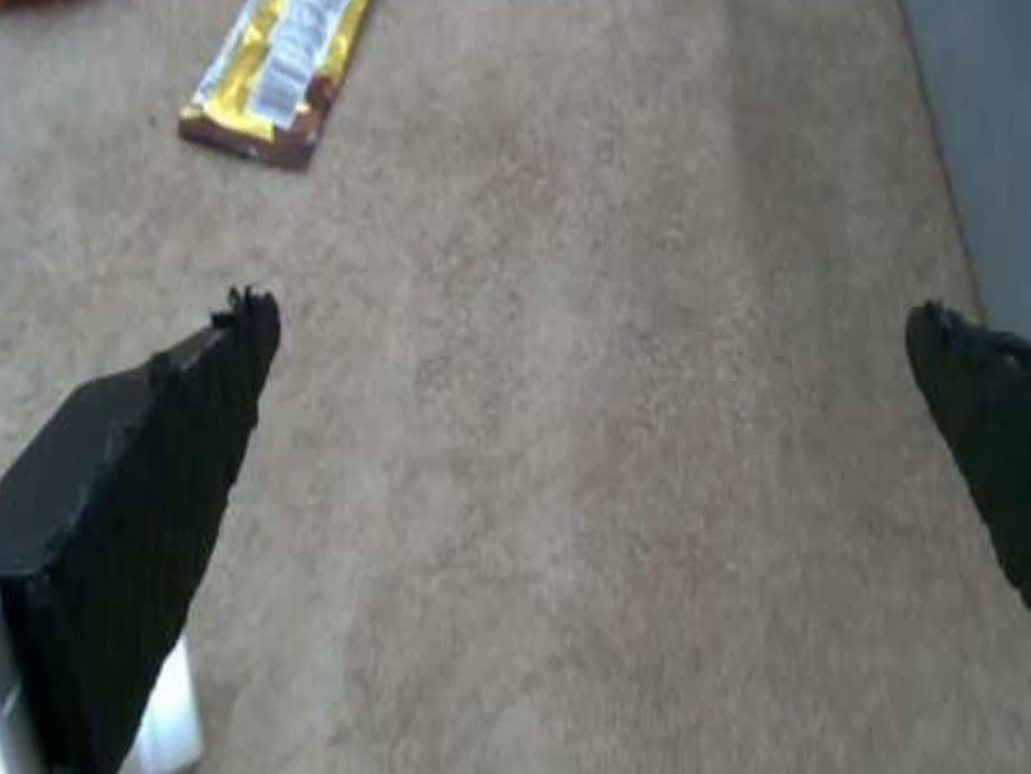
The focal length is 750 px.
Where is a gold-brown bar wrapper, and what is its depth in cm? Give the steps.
Location: (268, 90)
Opposite edges: (243, 8), (351, 53)
Span in the image = sqrt((351 - 243)^2 + (53 - 8)^2) = 117 px
Physical span ≈ 6.7 cm
Depth = focal length * physical span / span in the image = 750 * 6.7 / 117 = 42.9 cm
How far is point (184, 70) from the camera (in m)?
0.439
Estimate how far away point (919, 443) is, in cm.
33.8
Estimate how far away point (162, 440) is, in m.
0.088
